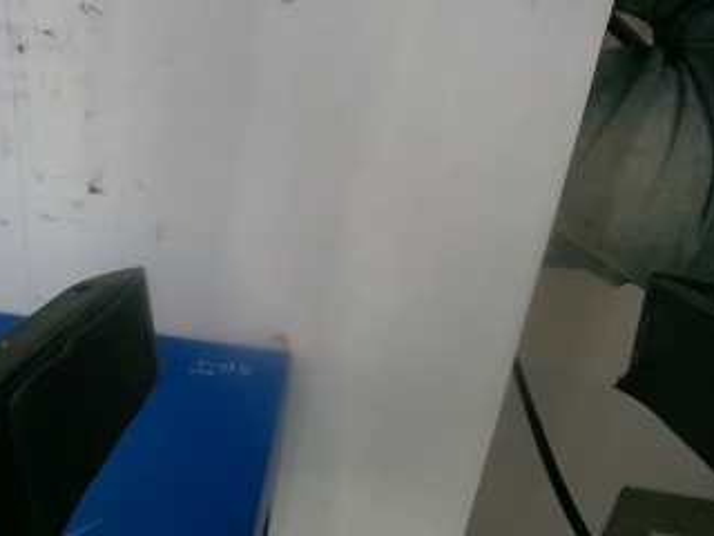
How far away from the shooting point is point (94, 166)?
25.8 cm

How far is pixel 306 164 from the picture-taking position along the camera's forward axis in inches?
10.31

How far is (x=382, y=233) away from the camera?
27.5 centimetres

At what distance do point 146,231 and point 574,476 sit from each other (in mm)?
1230

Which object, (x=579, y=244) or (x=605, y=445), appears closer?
(x=579, y=244)

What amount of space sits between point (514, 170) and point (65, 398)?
9.76 inches

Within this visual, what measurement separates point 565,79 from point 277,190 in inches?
6.38

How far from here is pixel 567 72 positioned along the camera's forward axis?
252 mm

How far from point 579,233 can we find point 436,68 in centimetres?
21.3

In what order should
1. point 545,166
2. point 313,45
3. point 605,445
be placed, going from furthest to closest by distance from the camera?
1. point 605,445
2. point 545,166
3. point 313,45

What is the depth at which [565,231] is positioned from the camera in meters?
0.394

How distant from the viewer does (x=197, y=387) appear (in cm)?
24.8

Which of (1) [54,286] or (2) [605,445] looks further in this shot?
(2) [605,445]

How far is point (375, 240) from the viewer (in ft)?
0.907

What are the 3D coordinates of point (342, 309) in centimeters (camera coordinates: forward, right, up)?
(28.9, -0.9, -2.5)

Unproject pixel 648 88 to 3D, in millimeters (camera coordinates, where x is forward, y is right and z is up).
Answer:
(386, 229, 142)

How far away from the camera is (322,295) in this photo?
11.24 inches

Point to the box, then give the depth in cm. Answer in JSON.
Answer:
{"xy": [206, 445], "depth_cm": 21.2}
